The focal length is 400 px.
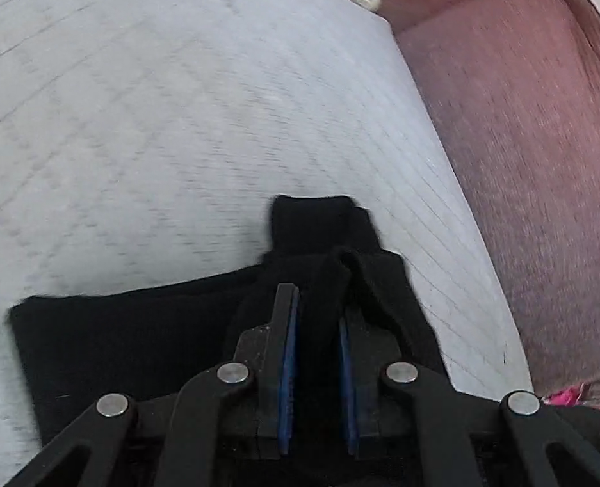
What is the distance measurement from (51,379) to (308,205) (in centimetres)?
18.1

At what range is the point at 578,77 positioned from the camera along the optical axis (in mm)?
476

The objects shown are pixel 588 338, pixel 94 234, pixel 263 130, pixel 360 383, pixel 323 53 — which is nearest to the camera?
pixel 360 383

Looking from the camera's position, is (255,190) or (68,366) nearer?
(68,366)

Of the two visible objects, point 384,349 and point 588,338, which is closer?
point 384,349

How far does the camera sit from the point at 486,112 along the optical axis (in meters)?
0.58

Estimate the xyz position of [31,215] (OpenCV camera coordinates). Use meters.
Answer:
(-0.127, -0.009, 0.155)

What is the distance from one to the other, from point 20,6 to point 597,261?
0.72m

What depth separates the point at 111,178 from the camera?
0.19 m

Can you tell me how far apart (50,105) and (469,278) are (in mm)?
455

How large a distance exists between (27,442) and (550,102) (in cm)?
71.8

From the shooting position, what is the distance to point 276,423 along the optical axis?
74 mm

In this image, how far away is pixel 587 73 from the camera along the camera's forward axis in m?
0.47

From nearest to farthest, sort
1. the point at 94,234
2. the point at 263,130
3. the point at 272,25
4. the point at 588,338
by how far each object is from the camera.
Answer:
the point at 94,234 < the point at 263,130 < the point at 272,25 < the point at 588,338

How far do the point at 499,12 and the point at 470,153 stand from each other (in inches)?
10.95

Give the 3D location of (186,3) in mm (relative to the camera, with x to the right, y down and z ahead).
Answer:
(-98, -195, 272)

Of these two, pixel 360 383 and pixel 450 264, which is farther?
pixel 450 264

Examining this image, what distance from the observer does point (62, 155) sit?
174 millimetres

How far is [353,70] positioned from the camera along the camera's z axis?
1.428ft

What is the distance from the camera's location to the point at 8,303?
0.448 feet

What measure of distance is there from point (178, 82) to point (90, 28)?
0.07 m

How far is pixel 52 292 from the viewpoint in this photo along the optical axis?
0.15m

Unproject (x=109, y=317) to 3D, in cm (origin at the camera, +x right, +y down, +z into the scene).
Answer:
(-7.8, 3.2, 14.7)
